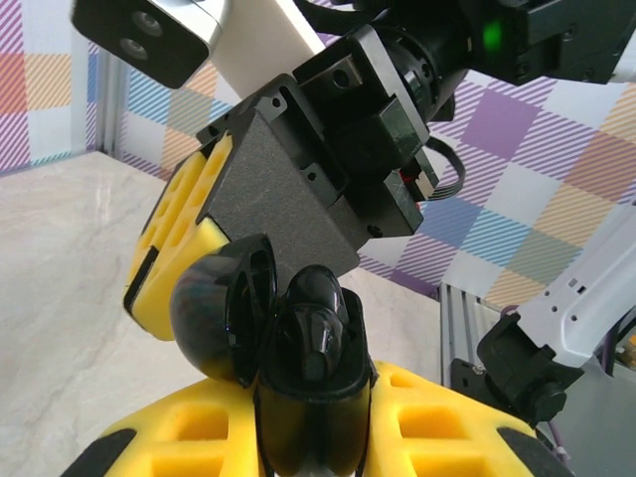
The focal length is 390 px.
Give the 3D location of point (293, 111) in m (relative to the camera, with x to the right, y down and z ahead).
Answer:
(-0.006, -0.043, 0.130)

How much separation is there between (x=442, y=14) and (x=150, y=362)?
0.392 m

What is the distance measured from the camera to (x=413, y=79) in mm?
162

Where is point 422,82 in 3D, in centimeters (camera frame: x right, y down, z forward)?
(4.7, -6.7, 16.6)

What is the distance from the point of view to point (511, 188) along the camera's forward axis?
2.117ft

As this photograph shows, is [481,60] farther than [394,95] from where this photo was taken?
Yes

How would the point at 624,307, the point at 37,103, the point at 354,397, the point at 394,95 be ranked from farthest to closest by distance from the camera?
the point at 37,103, the point at 624,307, the point at 394,95, the point at 354,397

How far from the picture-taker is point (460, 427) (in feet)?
0.204

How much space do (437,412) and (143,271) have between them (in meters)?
0.096

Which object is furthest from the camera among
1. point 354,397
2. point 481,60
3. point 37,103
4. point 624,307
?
point 37,103

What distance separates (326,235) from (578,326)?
0.342 meters

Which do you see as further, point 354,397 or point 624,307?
point 624,307

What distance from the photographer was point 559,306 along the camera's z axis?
1.200 ft

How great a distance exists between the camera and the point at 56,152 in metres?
0.712

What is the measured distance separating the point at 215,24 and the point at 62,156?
74.9 cm

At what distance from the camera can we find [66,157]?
733mm

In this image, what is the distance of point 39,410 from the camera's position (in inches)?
12.86

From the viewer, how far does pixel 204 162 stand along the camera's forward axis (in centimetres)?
14.0

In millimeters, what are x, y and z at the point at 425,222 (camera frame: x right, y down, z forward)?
(206, -32, 708)

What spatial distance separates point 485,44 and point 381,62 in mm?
104

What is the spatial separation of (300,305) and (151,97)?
2.673 ft

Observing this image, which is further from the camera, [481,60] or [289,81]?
[481,60]

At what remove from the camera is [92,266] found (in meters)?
0.489
